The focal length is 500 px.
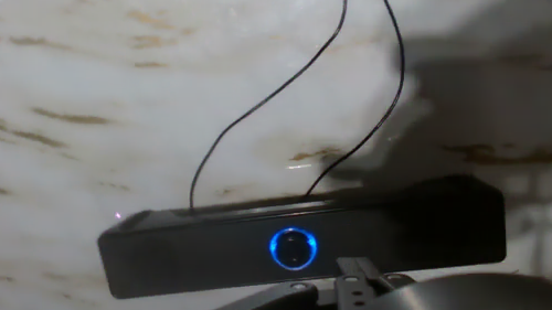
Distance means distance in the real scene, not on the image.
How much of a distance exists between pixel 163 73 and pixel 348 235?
20.1cm

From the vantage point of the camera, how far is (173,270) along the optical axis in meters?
0.41

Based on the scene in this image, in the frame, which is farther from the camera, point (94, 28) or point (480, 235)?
point (94, 28)

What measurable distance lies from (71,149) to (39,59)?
0.08m

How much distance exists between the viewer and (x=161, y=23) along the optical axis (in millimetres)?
405

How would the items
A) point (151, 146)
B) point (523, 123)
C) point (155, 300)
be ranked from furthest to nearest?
point (155, 300) → point (151, 146) → point (523, 123)

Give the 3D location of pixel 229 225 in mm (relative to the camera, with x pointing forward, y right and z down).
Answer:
(392, -37, 56)

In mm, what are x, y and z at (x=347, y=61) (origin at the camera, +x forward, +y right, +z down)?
(400, 57, -75)

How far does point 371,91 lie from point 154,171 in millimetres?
202

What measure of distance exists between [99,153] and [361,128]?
23.1cm

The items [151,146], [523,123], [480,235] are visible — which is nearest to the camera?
[480,235]

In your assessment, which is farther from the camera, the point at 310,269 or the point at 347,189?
the point at 347,189

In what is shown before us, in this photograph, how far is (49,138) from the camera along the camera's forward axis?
1.459 ft

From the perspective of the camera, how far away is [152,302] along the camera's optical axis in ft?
1.60

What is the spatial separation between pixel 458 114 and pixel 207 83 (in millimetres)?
207

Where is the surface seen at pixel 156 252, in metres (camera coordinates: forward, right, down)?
(0.403, -0.097, 0.079)

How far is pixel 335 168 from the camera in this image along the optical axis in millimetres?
429

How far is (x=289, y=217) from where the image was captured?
0.39 meters

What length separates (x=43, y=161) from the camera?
452mm

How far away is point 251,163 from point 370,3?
0.16 metres

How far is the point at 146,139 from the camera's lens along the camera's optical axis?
17.17 inches

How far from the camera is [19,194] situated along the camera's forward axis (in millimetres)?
465

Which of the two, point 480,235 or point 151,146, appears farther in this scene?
point 151,146
